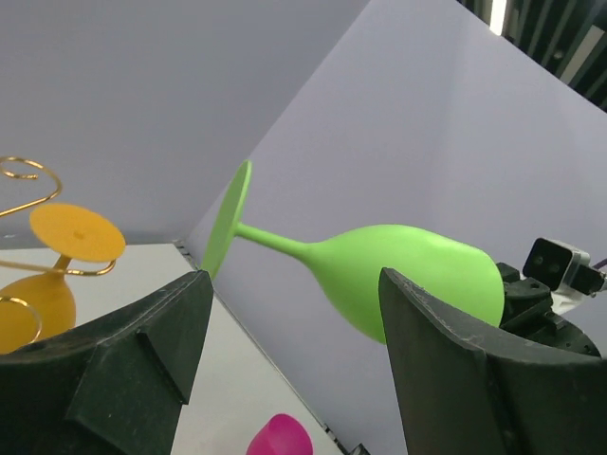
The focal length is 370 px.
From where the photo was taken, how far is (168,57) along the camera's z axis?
0.65 meters

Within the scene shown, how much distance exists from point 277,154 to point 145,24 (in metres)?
0.48

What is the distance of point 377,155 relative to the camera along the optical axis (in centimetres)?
91.7

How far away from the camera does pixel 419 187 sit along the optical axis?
0.88 metres

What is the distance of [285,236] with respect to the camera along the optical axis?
1.00 meters

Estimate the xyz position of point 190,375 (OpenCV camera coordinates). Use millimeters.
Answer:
(-38, 47, 120)

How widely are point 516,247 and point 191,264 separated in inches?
32.18

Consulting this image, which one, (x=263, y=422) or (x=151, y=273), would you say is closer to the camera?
(x=263, y=422)

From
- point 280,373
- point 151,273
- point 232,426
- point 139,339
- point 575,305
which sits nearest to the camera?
point 139,339

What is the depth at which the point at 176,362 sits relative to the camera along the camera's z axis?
4.24 inches

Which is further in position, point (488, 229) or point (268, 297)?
point (268, 297)

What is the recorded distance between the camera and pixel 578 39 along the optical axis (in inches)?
107.33

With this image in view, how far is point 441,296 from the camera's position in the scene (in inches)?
8.13

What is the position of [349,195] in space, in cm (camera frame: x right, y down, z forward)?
(10.6, -9.0, 94.0)

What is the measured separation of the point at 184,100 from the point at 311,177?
0.37 metres

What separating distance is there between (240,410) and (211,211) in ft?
1.87

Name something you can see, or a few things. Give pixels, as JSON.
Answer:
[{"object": "green glass", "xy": [415, 254]}]

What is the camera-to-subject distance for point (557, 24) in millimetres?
2759
